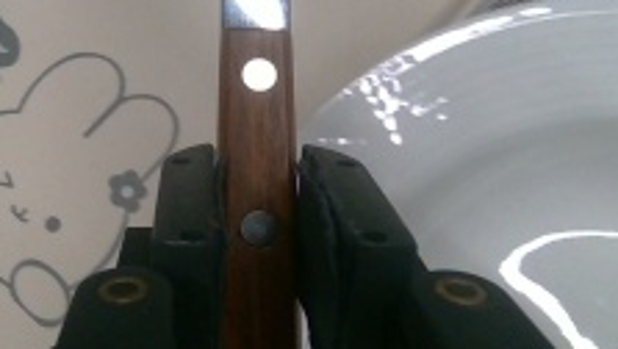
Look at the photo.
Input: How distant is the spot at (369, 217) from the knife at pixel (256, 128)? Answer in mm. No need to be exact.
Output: 25 millimetres
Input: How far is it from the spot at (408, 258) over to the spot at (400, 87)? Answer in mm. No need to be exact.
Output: 81 millimetres
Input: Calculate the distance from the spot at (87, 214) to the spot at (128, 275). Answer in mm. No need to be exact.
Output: 103 millimetres
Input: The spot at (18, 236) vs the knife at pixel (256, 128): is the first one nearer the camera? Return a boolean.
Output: false
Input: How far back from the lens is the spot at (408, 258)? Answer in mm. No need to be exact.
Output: 78 millimetres
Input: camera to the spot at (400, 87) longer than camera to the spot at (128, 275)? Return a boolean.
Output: true
